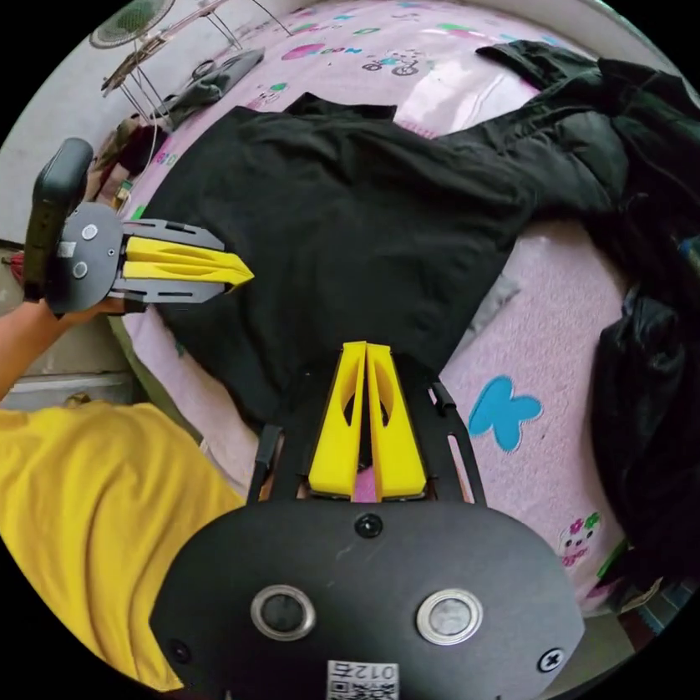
Between the point at (378, 286) and the point at (240, 447), the one closer to the camera is the point at (378, 286).
In this image, the depth of the point at (482, 328) is roughly 26.3 centimetres.
The camera is separated from the point at (438, 316) by 23.0 centimetres.
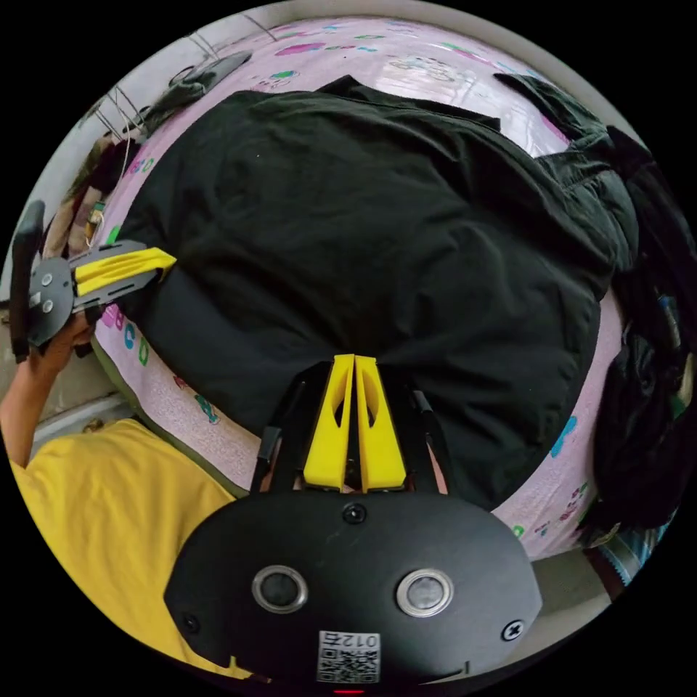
In this image, the depth of the point at (309, 297) is roughly 19.2 centimetres.
The camera is separated from the point at (457, 282) by 16.7 centimetres.
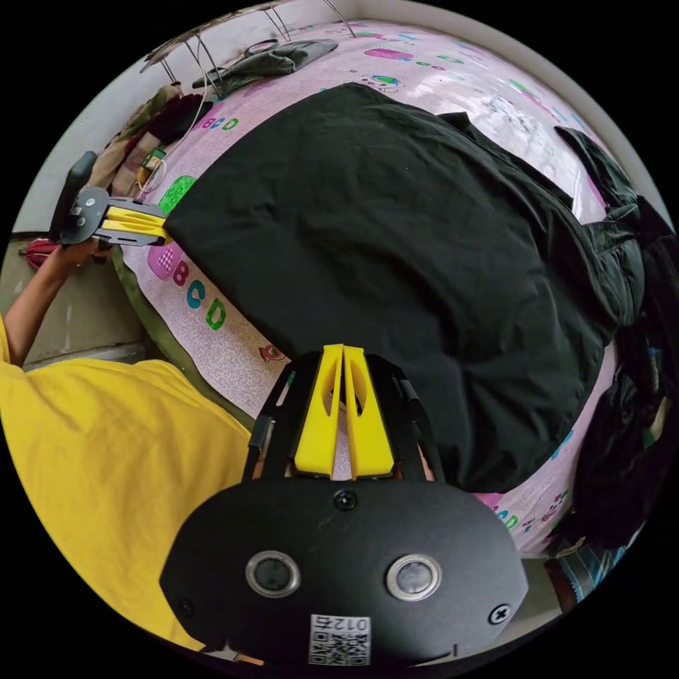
In this image, the depth of the point at (472, 283) is roughly 21.1 centimetres.
The camera is separated from the point at (173, 269) by 30.9 centimetres.
